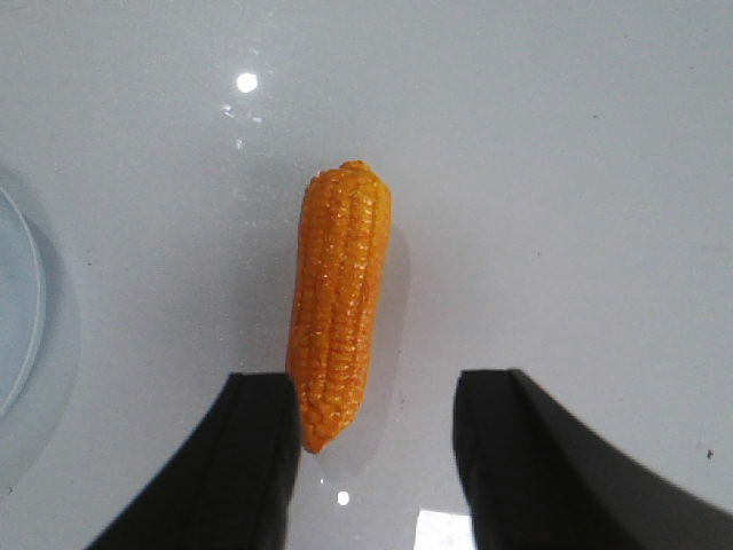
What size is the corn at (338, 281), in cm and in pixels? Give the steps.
Physical size ≈ 13.6 cm
Endpoints: (320, 449), (351, 162)
Size in pixels = √((351 − 320)² + (449 − 162)²) = 289 px
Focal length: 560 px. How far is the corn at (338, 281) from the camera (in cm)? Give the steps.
Distance = focal length × physical size ÷ size in pixels = 560 × 13.6 ÷ 289 = 26.4 cm
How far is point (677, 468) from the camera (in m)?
0.278
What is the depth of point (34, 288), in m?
0.303
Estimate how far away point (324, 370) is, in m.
0.253
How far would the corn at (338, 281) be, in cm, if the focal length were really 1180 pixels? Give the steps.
Distance = focal length × physical size ÷ size in pixels = 1180 × 13.6 ÷ 289 = 55.5 cm
